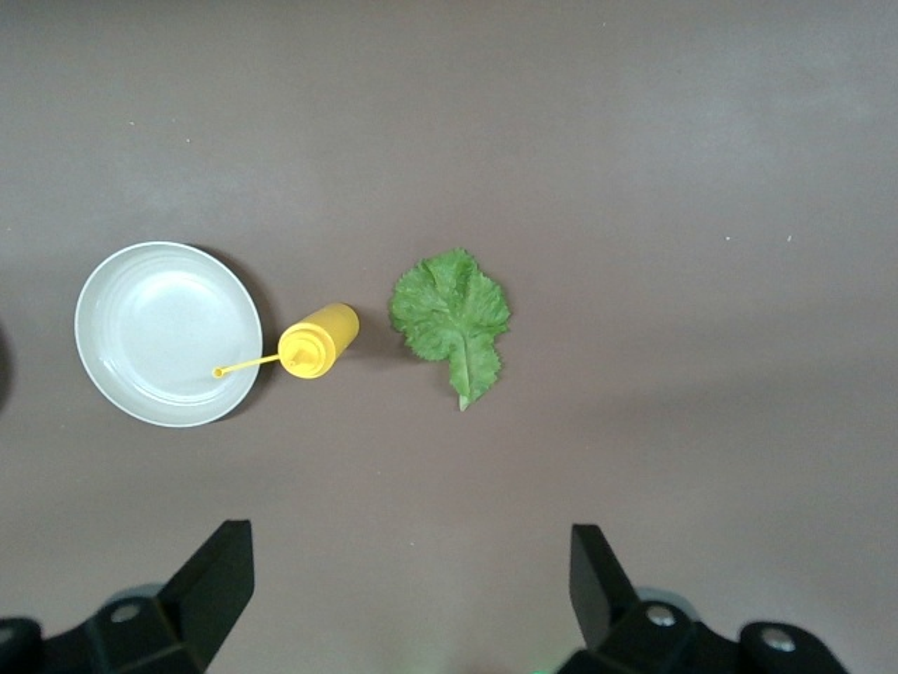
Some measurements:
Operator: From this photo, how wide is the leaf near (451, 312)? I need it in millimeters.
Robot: 140 millimeters
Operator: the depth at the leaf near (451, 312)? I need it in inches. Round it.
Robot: 22 inches
